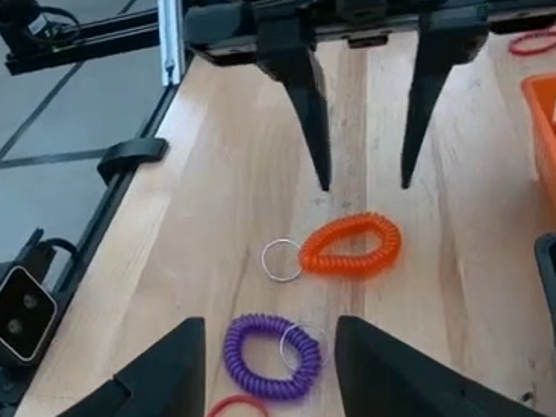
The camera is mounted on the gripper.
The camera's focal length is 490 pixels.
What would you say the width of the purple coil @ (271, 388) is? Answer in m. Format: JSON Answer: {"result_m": 0.049}
